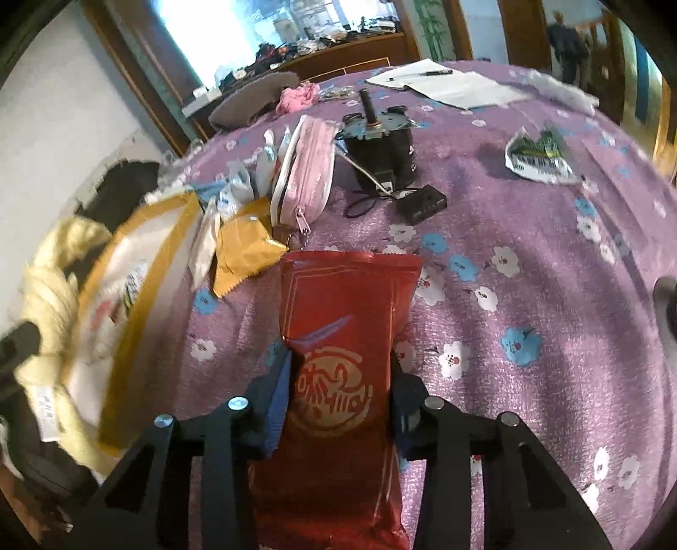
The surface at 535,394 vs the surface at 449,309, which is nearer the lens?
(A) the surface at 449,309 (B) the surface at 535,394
(B) the surface at 535,394
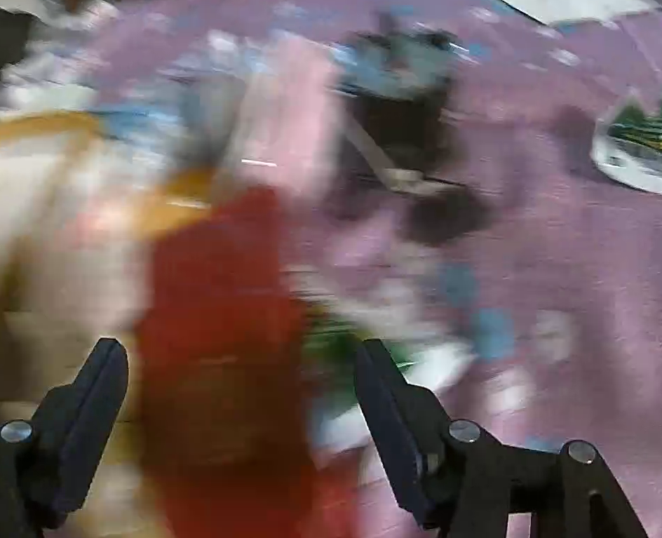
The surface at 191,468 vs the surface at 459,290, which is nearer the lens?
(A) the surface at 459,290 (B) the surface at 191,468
(B) the surface at 191,468
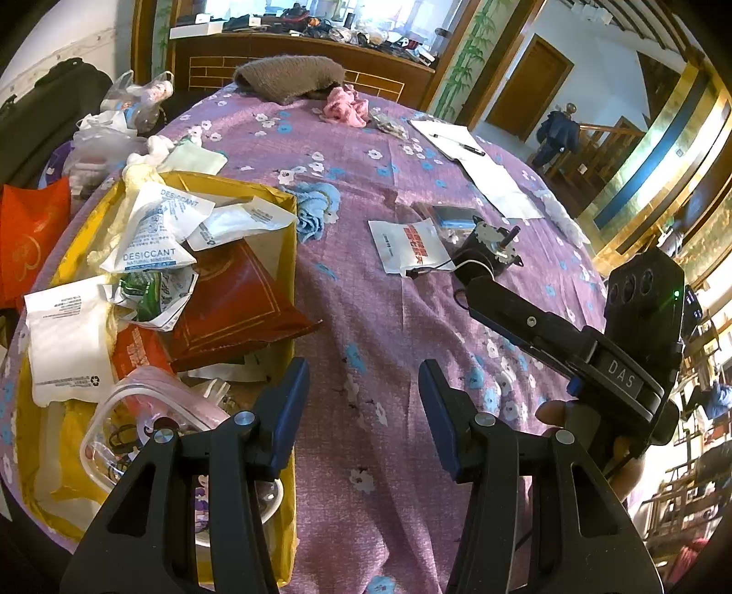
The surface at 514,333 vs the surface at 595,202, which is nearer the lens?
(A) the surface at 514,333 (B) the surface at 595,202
(A) the surface at 514,333
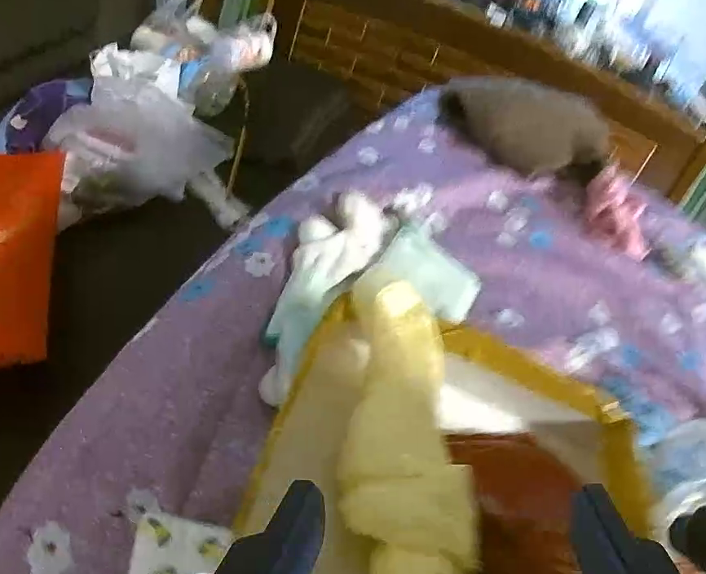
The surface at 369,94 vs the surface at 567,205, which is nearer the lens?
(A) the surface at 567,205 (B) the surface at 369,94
(A) the surface at 567,205
